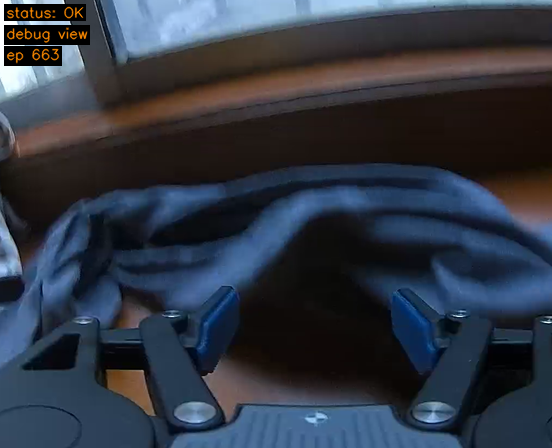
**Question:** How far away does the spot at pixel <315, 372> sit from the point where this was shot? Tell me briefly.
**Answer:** Somewhere near 0.252 m.

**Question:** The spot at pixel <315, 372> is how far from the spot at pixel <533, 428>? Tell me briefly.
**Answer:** They're about 0.215 m apart.

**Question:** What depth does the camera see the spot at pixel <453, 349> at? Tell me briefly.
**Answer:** Its depth is about 0.077 m.

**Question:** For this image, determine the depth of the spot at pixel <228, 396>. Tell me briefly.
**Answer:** Around 0.249 m.

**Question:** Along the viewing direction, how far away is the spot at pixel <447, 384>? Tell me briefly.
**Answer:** It's about 0.065 m away.

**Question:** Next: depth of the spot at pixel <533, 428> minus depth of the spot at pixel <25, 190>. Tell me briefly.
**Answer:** Depth difference is -0.391 m.

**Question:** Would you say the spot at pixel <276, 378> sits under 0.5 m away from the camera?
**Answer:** Yes.

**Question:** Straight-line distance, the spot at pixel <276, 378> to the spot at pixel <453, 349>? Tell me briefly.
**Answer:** About 0.197 m.

